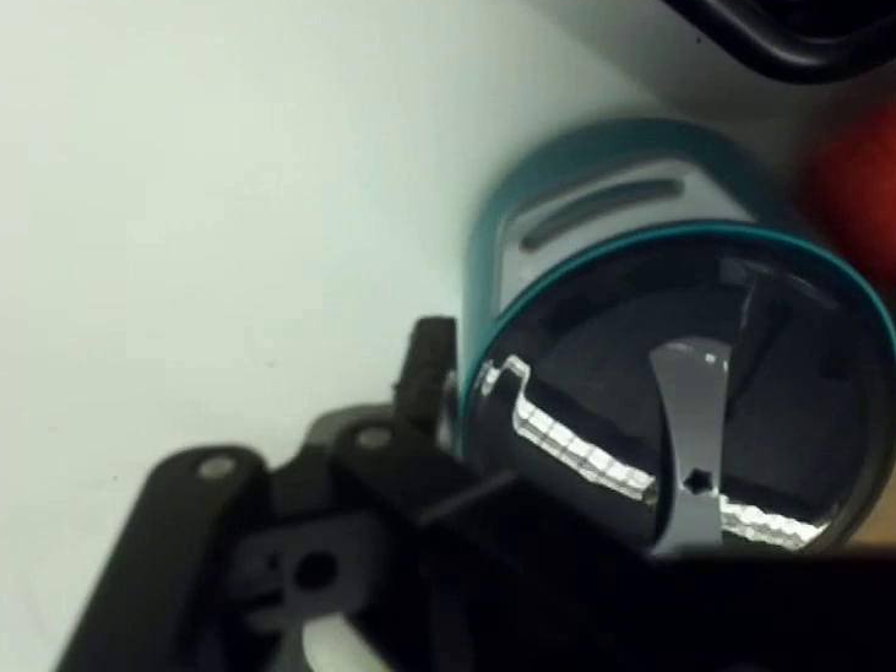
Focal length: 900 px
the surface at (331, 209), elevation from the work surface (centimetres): 0.0
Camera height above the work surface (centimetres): 25.6
